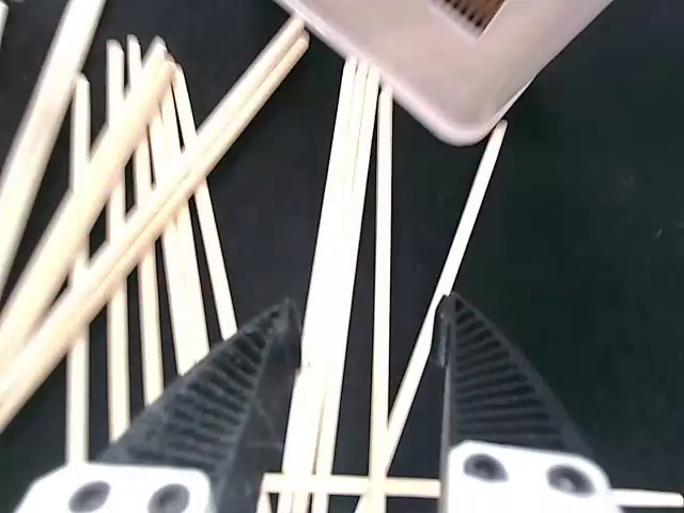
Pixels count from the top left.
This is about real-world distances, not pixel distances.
[INFO] the spot at (106, 440) distance from the spot at (328, 200): 11.9 centimeters.
[INFO] depth to the spot at (106, 440): 17.0 centimeters.
[INFO] 3D dist the spot at (234, 199) to the spot at (663, 235): 18.5 centimeters.
[INFO] Distance (the spot at (28, 55), the spot at (55, 270)): 9.1 centimeters.
[INFO] farthest of the spot at (55, 270) and the spot at (663, 235): The spot at (663, 235).
